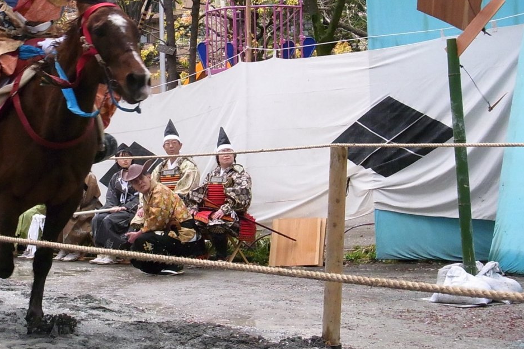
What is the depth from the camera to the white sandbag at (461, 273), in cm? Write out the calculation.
Edge pixels: (437, 272), (481, 268)
Actual span parallel to the image plane: about 31.4 cm
Span in pixels = sqrt((481 - 437)^2 + (272 - 268)^2) = 44 px
Focal length: about 850 px
Depth = focal length * actual span / span in pixels = 850 * 31.4 / 44 = 606.6 cm
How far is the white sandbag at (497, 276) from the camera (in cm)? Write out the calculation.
Edge pixels: (488, 261), (520, 292)
Actual span parallel to the image plane: about 30.3 cm
Span in pixels = sqrt((520 - 488)^2 + (292 - 261)^2) = 45 px
Depth = focal length * actual span / span in pixels = 850 * 30.3 / 45 = 572.3 cm
